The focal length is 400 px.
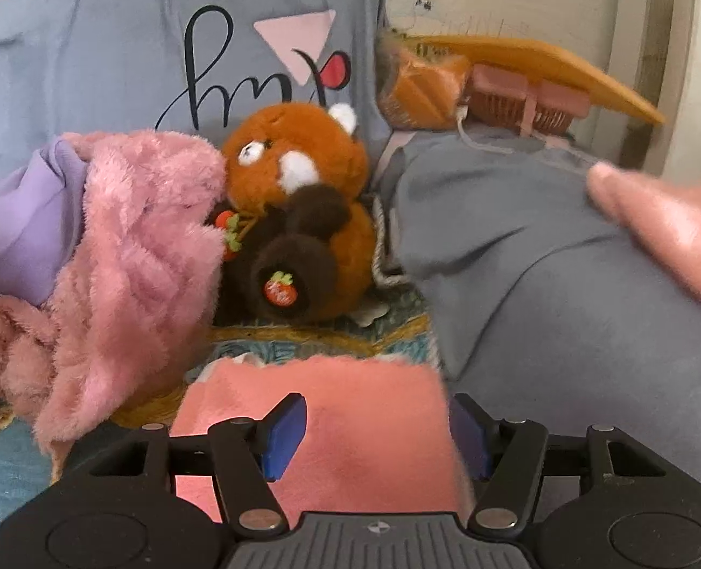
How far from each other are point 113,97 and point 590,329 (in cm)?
55.7

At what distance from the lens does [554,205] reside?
244 mm

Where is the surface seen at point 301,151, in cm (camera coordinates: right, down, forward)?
(-4.5, -11.9, 34.6)

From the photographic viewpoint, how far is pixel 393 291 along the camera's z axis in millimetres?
380

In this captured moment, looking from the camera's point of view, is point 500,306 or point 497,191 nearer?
point 500,306

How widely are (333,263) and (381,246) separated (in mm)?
70

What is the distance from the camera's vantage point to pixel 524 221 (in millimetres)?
243

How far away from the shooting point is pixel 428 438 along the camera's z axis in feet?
0.597

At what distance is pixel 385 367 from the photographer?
20.9 centimetres

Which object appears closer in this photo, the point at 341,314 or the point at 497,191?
the point at 497,191

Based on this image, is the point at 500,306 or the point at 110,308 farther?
the point at 500,306

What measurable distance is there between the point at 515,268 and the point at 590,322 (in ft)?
0.217

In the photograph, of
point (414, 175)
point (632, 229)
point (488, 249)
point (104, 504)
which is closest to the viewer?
point (104, 504)

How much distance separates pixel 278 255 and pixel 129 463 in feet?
0.845

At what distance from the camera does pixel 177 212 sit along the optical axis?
332 mm

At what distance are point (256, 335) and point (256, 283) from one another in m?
0.062

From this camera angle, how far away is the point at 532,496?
0.057m

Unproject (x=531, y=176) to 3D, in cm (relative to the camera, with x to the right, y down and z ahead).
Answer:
(13.8, -8.5, 28.0)

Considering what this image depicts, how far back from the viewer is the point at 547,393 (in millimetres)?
187

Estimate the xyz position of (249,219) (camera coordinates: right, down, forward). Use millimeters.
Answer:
(-96, -62, 369)

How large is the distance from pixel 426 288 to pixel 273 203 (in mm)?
155

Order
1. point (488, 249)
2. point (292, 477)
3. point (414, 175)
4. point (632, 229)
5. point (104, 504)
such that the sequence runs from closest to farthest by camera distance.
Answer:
point (104, 504)
point (292, 477)
point (632, 229)
point (488, 249)
point (414, 175)

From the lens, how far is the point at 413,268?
0.299 metres
